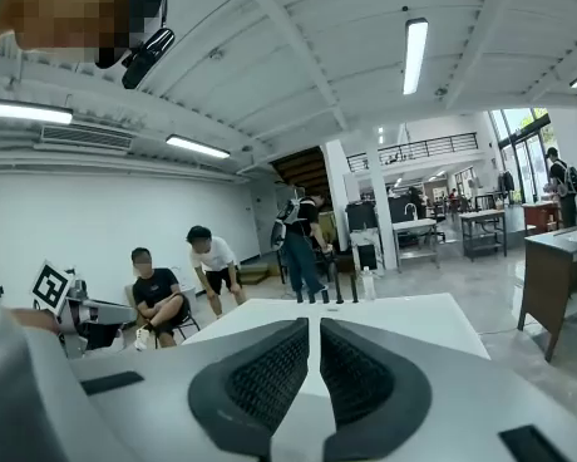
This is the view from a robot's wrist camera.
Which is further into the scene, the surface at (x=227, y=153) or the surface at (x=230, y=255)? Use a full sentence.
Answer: Comparing the surface at (x=227, y=153) with the surface at (x=230, y=255), the object at greater depth is the surface at (x=227, y=153).
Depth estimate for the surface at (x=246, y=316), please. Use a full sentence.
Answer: As far as I can tell, the surface at (x=246, y=316) is 4.2 feet from the camera.
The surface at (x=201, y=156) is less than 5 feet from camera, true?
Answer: No.
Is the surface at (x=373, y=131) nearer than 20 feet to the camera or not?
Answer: Yes.
